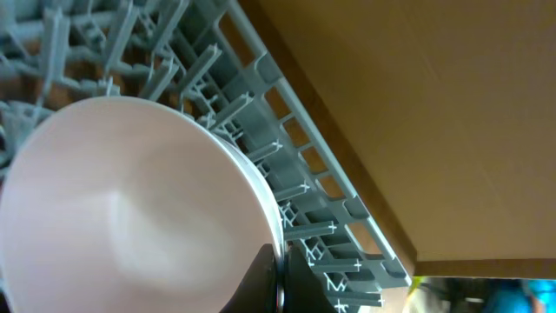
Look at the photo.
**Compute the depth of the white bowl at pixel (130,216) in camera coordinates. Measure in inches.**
~5.9 inches.

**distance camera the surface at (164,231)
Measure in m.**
~0.154 meters.

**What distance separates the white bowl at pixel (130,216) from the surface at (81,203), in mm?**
~24 millimeters.

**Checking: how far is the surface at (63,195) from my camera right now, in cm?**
~13.2 centimeters.

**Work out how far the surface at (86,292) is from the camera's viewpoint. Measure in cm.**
~13.2 centimeters.

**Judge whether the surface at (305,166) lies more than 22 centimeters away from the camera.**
Yep.

